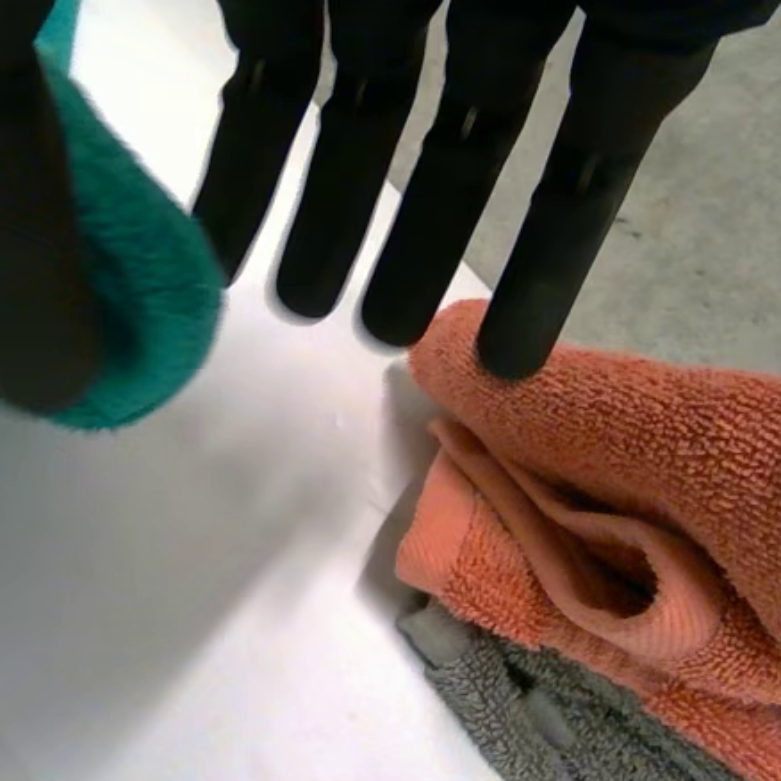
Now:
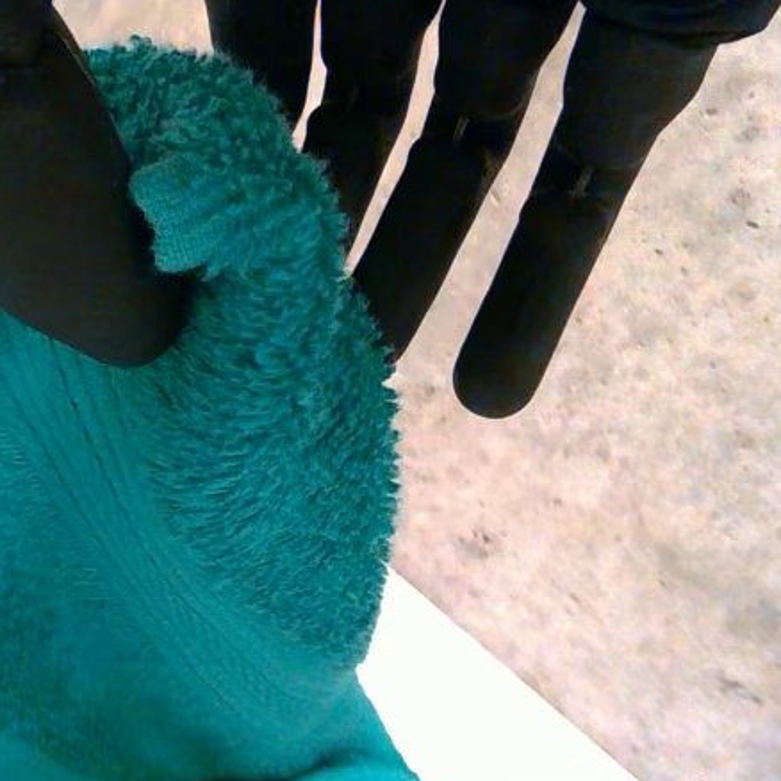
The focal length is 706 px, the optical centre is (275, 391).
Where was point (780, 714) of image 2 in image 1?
[653, 249]
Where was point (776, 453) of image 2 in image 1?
out of view
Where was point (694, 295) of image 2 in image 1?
out of view
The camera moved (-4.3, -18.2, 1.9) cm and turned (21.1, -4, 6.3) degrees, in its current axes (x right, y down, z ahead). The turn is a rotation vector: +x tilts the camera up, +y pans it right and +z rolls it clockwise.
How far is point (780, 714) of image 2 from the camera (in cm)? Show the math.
Same point in image 1: (653, 249)
Lens distortion: small
Corrected for the turn = (653, 249) rotated by (-21.1, 4, -6.3) degrees = (708, 466)
Shift in y = 466 - 714 = -248 px
Pixels from centre = 466 - 391 = 75 px
Depth = (focal length × move down - pixels from centre × move ahead) / shift = (706 × (-18.2) - 75 × 1.9) / (-248) = (-12849.2 - 142.5) / (-248) = -12991.7 / (-248) = 52.4 cm
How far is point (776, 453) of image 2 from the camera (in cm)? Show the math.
Same point in image 1: out of view, so can't triangulate
Depth by eye ≈ 50.2 cm
